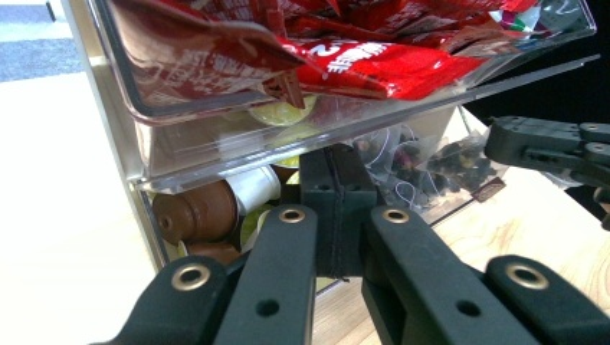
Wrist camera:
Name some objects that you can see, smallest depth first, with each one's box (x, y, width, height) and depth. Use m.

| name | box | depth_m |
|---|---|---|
| red snack wrapper | [285, 40, 200, 61] | 0.060 |
| red snack wrapper | [400, 19, 125, 37] | 0.077 |
| red snack wrapper | [286, 14, 110, 28] | 0.077 |
| red snack wrapper | [399, 0, 94, 34] | 0.083 |
| brown coffee capsule | [186, 242, 54, 24] | 0.171 |
| brown coffee capsule | [152, 181, 85, 63] | 0.182 |

